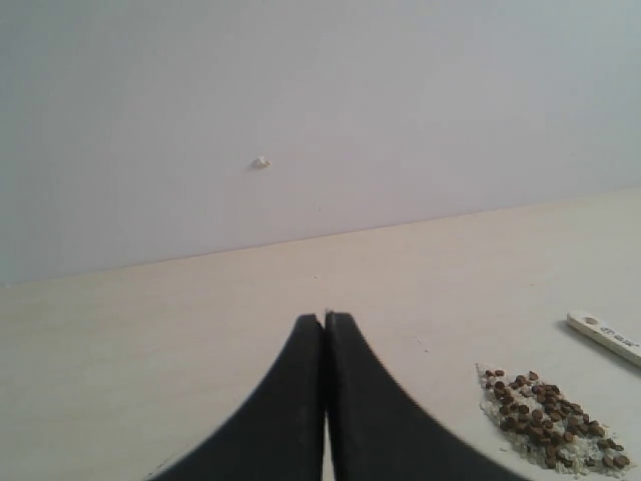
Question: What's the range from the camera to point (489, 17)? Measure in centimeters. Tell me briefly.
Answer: The photo places point (489, 17) at a depth of 70.0 centimetres.

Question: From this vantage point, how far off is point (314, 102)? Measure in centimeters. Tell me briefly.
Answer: Looking through the camera, point (314, 102) is about 67.4 centimetres away.

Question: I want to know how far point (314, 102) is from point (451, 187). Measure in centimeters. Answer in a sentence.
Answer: A string stretched from point (314, 102) to point (451, 187) would measure 27.3 centimetres.

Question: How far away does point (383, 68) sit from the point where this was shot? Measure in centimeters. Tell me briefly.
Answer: The camera is separated from point (383, 68) by 68.3 centimetres.

